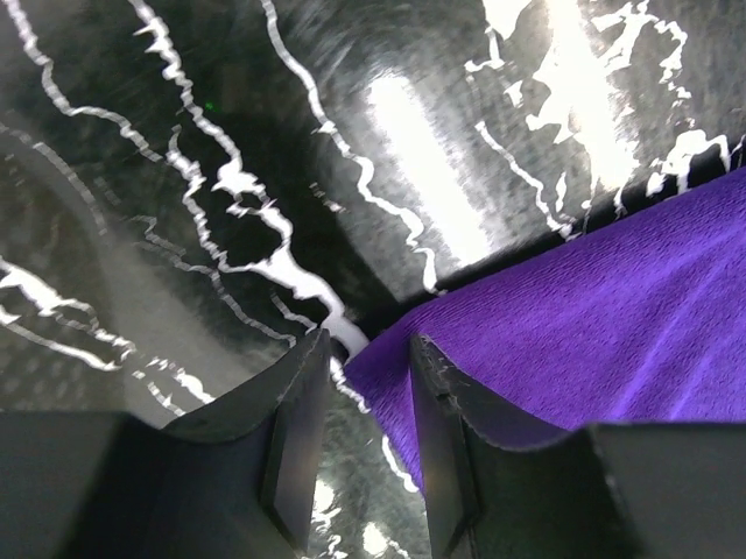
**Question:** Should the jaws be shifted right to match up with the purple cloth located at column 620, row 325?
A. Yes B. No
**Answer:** A. Yes

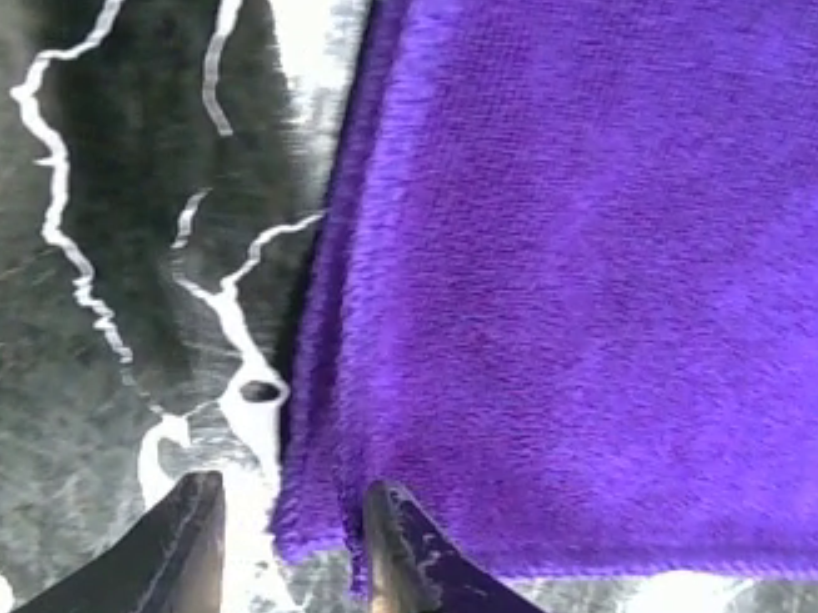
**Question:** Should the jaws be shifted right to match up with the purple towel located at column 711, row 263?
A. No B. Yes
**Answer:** B. Yes

